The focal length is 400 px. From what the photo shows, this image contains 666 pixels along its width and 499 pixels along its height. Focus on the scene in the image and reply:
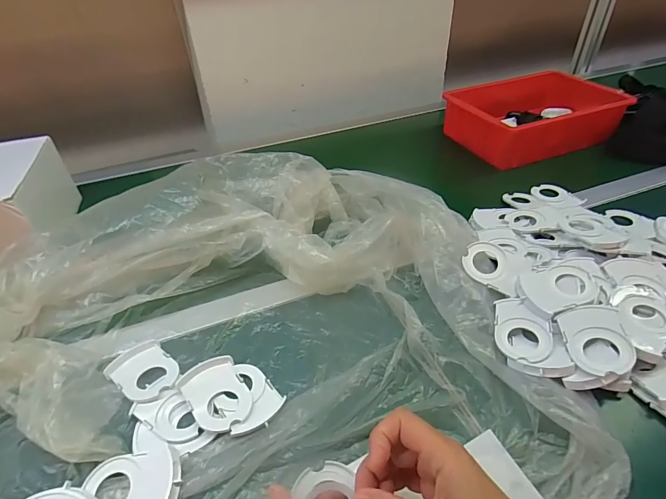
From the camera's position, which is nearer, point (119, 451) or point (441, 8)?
point (119, 451)

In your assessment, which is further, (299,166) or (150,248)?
(299,166)

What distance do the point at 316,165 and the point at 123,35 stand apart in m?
1.32

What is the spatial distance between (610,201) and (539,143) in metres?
0.16

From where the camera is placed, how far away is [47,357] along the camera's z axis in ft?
1.34

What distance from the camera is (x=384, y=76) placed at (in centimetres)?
122.8

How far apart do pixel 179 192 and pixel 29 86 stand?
4.683 ft

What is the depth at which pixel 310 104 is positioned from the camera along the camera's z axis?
47.87 inches

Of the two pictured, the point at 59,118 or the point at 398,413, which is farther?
the point at 59,118

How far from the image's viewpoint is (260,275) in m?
0.54

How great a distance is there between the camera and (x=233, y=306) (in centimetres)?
49.2

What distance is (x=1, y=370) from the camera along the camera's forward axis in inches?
15.82

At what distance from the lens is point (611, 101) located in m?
0.73

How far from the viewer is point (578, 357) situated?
38.9cm

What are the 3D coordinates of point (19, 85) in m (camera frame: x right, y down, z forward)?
(-1.126, -0.590, 1.438)

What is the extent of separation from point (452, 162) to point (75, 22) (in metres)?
1.34

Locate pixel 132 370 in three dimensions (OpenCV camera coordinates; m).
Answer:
(-0.210, 0.127, 0.419)

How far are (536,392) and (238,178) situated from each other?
17.36 inches

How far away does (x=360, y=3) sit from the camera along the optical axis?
3.883 ft

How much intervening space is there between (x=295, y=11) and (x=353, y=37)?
0.607 ft

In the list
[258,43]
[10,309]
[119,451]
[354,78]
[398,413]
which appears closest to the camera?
[398,413]

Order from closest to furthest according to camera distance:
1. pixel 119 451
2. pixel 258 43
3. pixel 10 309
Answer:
pixel 119 451 < pixel 10 309 < pixel 258 43

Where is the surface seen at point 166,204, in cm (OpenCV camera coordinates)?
(-20.0, -5.4, 48.1)
